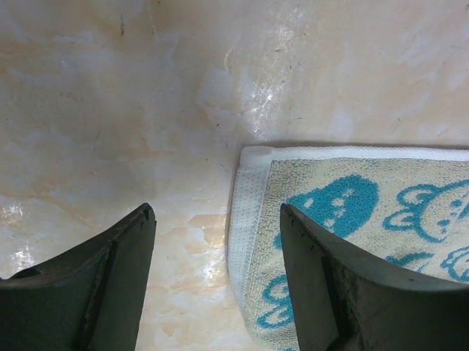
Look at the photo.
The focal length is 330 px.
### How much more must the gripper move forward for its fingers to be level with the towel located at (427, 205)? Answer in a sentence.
That'd be 3.1 centimeters.

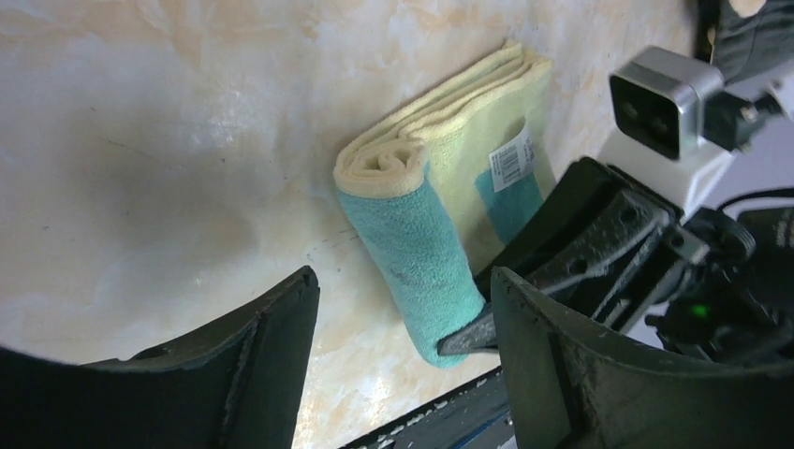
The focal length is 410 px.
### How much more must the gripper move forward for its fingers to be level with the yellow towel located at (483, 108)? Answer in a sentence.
That'd be 10.2 centimeters.

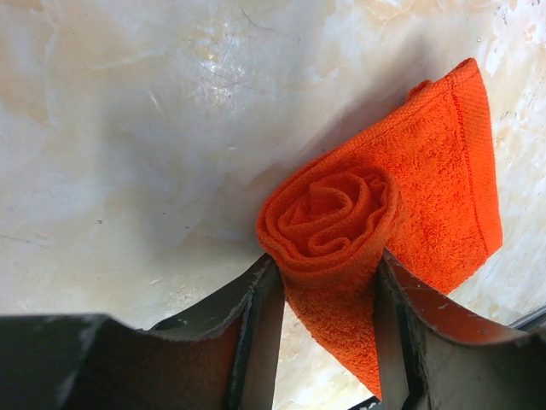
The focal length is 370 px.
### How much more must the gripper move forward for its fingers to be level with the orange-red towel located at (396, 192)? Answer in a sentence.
That'd be 0.6 centimeters.

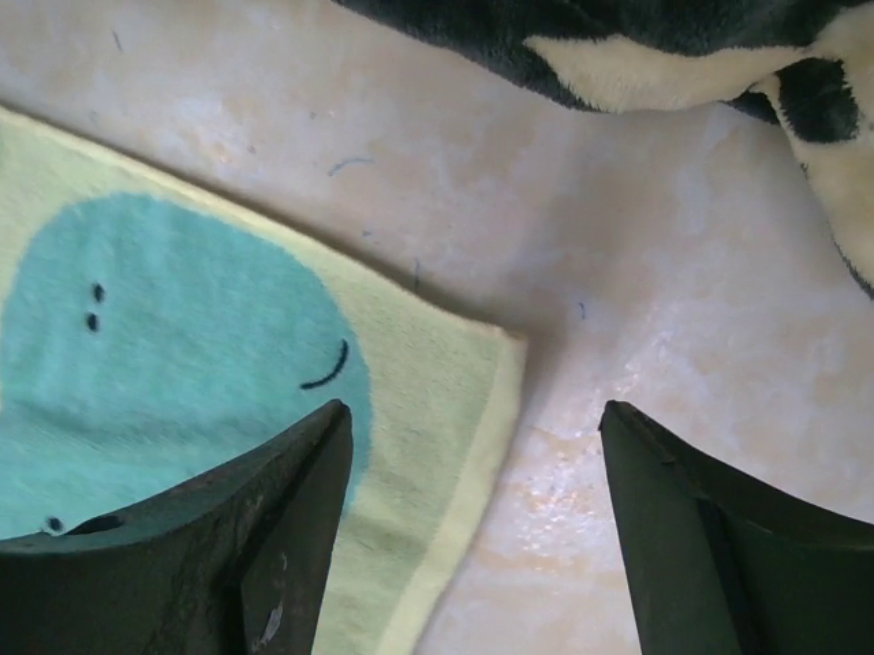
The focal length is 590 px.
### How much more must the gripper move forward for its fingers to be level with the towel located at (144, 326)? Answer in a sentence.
That'd be 8.5 centimeters.

